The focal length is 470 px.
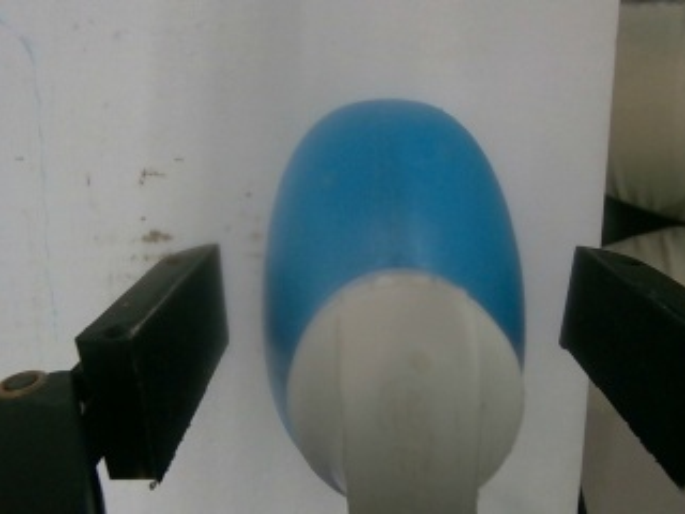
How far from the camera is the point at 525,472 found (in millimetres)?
261

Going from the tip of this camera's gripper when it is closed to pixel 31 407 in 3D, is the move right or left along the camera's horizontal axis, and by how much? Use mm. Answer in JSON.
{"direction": "left", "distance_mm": 53}

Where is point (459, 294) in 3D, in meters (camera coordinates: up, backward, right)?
(-0.005, -0.064, 0.016)

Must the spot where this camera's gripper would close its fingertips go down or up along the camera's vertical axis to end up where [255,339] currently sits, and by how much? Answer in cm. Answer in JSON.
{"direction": "down", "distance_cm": 3.8}

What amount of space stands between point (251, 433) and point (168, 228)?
12.5 cm

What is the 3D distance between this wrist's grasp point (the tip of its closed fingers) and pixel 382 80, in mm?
159

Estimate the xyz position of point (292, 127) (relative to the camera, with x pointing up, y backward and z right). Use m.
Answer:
(0.068, -0.243, -0.026)

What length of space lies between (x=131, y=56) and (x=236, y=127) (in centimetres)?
6.5

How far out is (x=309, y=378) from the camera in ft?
0.208

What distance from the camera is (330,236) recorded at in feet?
0.257

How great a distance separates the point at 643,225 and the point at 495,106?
0.309 metres

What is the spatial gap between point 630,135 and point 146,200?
0.361 metres

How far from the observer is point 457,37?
0.233m

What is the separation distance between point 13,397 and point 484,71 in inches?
9.31

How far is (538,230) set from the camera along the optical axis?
9.60 inches

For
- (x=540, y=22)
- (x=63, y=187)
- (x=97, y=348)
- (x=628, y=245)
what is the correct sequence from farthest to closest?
1. (x=628, y=245)
2. (x=63, y=187)
3. (x=540, y=22)
4. (x=97, y=348)

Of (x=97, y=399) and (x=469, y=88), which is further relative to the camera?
(x=469, y=88)

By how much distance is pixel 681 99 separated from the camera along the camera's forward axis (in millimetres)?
346

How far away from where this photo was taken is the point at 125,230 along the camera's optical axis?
0.254 m

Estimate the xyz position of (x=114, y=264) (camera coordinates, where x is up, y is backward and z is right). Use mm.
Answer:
(-4, -257, -126)

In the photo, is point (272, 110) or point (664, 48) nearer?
point (272, 110)

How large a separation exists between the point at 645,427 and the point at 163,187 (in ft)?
0.775

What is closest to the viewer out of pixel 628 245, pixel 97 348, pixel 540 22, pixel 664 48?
pixel 97 348

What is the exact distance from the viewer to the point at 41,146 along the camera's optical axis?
9.88 inches

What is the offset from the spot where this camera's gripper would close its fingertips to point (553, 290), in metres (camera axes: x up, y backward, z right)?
(-0.010, -0.134, 0.102)

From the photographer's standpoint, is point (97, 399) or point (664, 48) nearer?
point (97, 399)

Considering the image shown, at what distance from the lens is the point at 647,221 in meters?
0.448
